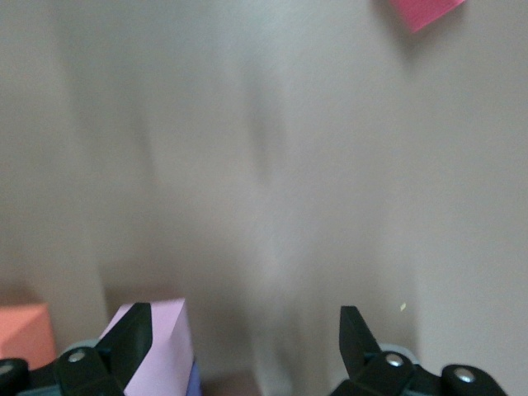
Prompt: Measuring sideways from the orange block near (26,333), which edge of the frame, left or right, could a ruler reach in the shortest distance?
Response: left

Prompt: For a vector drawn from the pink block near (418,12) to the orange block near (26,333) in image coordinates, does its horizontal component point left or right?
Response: left

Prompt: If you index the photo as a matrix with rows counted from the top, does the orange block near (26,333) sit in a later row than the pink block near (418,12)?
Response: yes

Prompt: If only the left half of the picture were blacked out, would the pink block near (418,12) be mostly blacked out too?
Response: no

